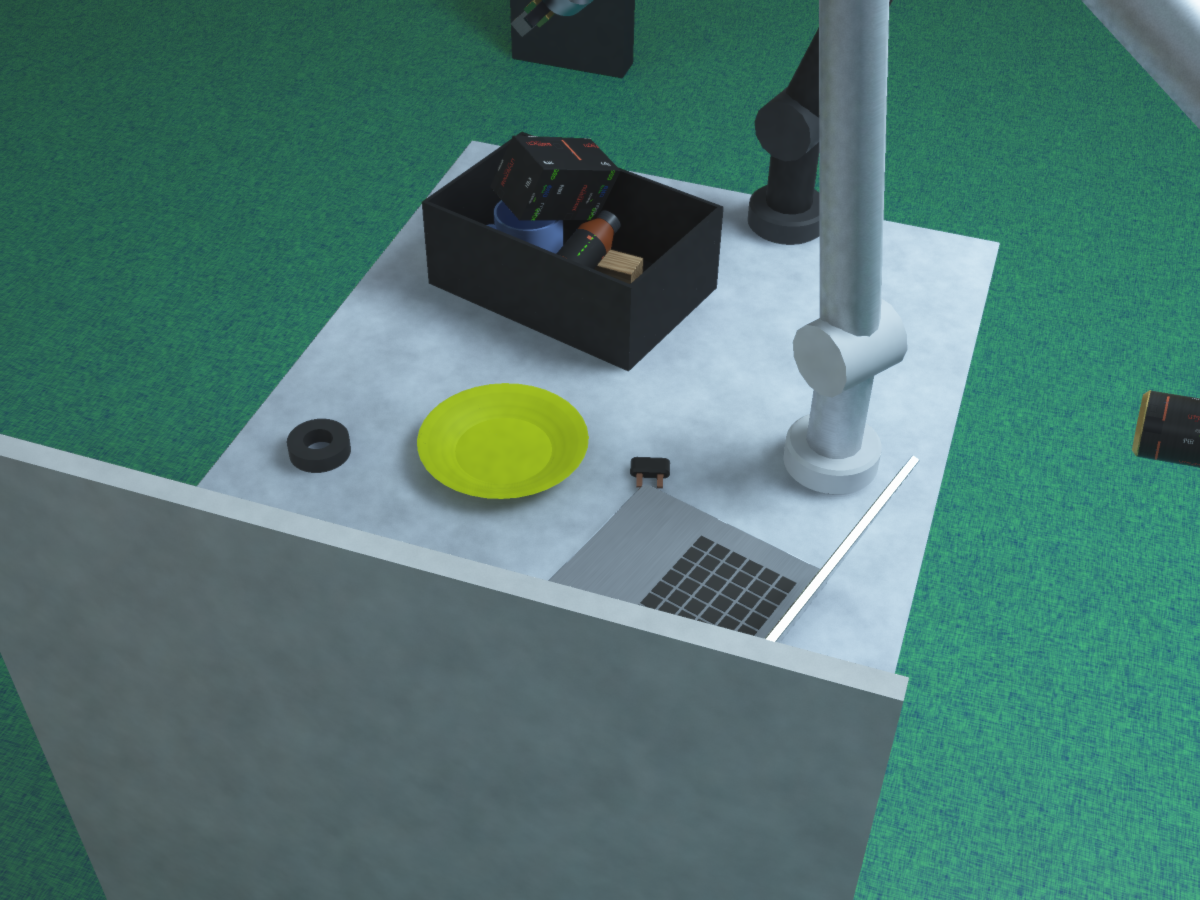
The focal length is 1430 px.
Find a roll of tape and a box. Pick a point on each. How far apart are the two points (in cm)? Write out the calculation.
Roll of tape: pixel (322, 455), depth ≈ 152.2 cm
Box: pixel (554, 178), depth ≈ 165.2 cm
Offset across the image ≈ 40.3 cm
Depth offset = 165.2 − 152.2 = 13.0 cm
Straight-line distance = √(offset across the image² + depth offset²) = √(40.3² + 13.0²) = 42.3 cm
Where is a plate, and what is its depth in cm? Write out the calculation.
Location: (502, 440)
Edges: (417, 441), (588, 441)
Apparent size = 588 − 417 = 171 px
Physical size ≈ 18.5 cm
Depth = focal length × physical size / apparent size = 1430 × 18.5 / 171 = 154.7 cm
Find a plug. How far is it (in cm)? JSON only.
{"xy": [650, 469], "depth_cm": 152.0}
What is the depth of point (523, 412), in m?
1.59
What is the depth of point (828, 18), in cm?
123.0
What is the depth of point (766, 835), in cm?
105.8
